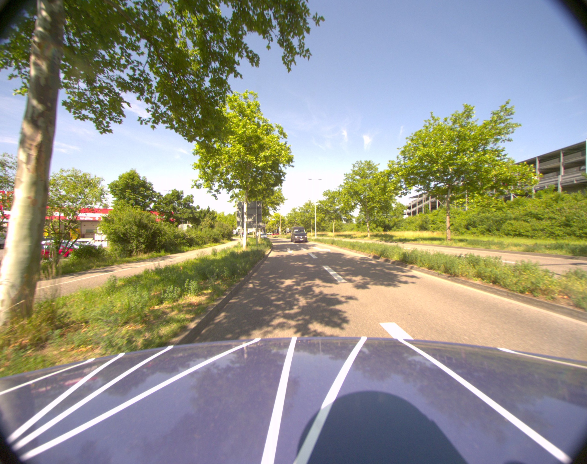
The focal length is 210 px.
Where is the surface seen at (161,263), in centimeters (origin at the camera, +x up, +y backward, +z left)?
(-172, -1217, 787)

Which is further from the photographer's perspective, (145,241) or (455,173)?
(455,173)

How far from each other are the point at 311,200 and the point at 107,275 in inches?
2393

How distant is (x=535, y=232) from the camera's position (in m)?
22.7

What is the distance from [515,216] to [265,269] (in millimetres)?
35577

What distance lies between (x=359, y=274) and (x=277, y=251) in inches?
472

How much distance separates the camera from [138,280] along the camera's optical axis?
7280 mm

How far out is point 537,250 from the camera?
35.1 ft

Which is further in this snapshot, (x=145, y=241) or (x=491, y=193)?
(x=491, y=193)

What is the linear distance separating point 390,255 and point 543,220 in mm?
29999

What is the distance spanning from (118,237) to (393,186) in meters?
23.5

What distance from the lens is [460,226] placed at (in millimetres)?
35468

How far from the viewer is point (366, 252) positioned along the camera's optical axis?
12776mm

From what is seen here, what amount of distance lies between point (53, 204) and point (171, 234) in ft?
34.2

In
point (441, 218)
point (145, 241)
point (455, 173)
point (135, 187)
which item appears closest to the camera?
point (145, 241)

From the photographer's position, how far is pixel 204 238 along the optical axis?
2795 cm

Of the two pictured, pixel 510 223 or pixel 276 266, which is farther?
pixel 510 223

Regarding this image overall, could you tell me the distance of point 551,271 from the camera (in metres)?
7.48

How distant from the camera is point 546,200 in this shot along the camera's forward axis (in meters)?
28.9

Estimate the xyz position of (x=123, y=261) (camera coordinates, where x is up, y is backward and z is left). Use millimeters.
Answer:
(-1651, -12416, 10341)

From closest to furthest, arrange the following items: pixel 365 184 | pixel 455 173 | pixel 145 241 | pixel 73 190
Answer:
pixel 73 190
pixel 145 241
pixel 455 173
pixel 365 184

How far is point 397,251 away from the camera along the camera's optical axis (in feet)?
35.9

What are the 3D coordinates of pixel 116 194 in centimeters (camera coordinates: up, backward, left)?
(457, -2342, 2024)
